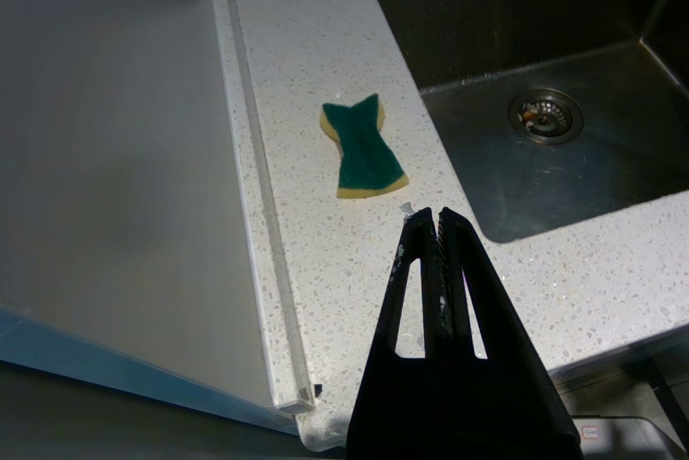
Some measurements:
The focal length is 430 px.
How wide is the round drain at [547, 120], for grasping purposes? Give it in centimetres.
about 11.4cm

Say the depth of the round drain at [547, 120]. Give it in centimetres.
about 67.5cm

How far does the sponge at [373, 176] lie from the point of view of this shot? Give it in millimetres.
about 355mm

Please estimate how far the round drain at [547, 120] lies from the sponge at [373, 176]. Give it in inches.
about 17.2in

